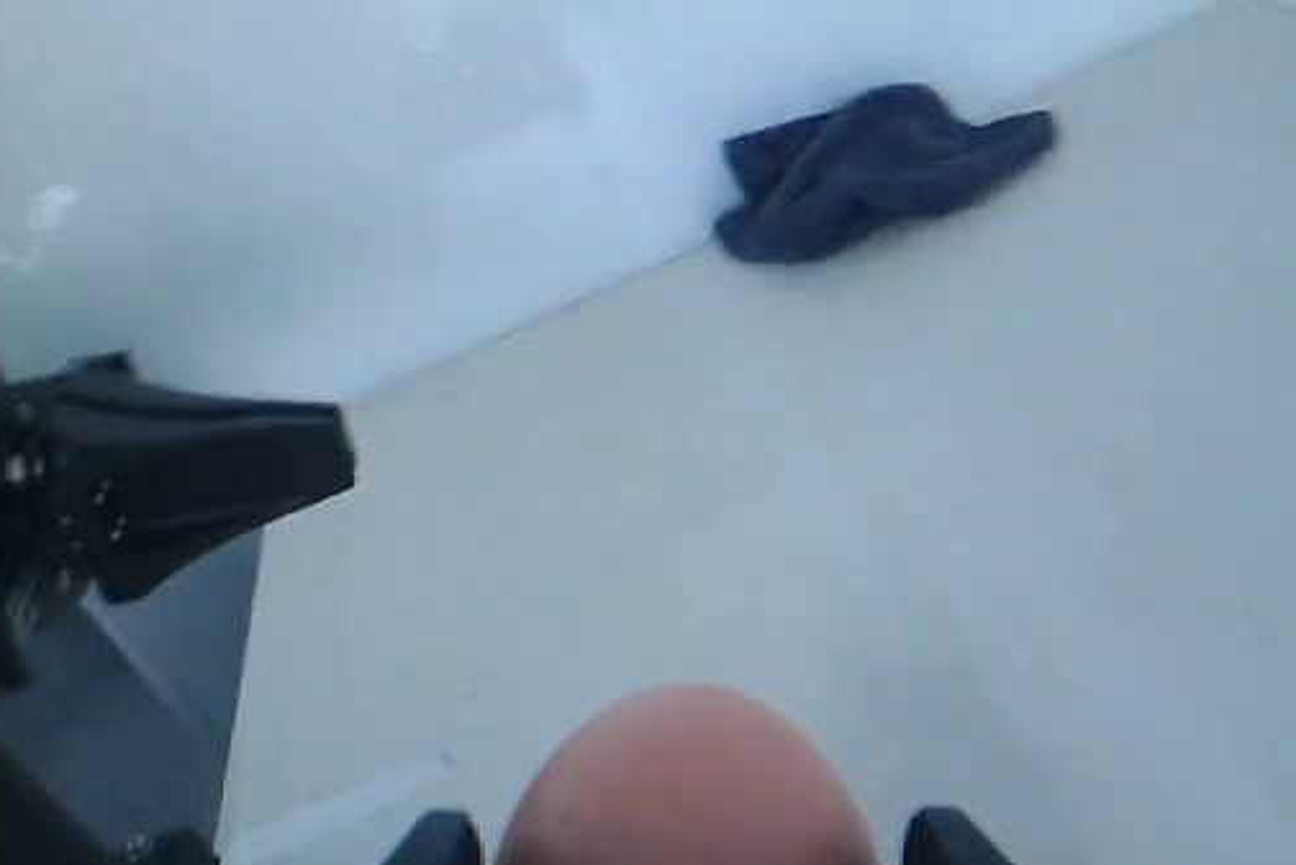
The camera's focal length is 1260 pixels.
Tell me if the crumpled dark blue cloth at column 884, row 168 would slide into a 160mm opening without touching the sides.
Yes
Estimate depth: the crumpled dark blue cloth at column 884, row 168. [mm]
736mm, roughly.
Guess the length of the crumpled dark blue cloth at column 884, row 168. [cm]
20cm.
